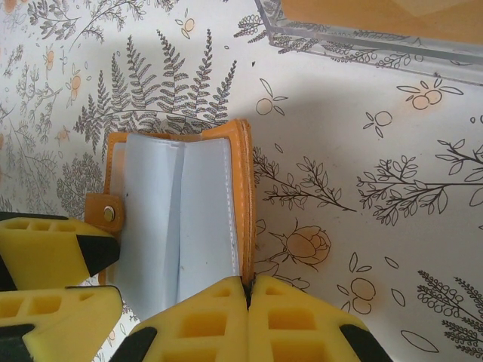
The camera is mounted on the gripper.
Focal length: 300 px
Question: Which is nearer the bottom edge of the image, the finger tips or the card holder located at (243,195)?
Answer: the finger tips

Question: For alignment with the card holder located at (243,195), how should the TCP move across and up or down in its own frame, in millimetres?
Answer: 1 millimetre left and 27 millimetres up

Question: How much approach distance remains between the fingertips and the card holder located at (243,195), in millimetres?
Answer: 15 millimetres

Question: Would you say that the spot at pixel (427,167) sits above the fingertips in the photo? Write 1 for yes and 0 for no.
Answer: 1

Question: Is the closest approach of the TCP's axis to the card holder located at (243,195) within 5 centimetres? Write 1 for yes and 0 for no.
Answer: 1

